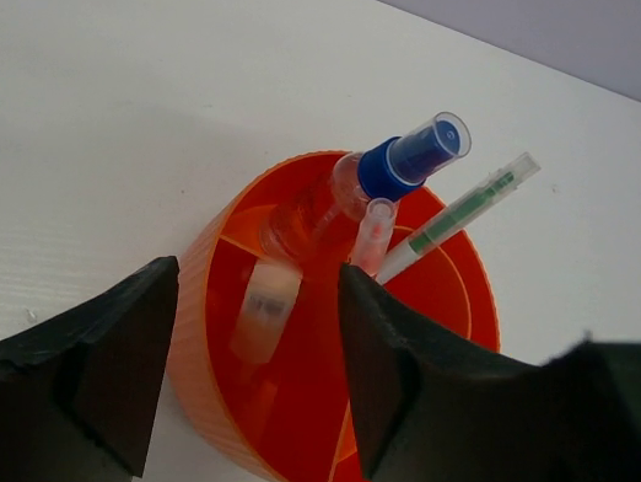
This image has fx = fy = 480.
Is the orange cup located at 278,417 less than 6cm from the gripper's fingertips? (yes/no)

no

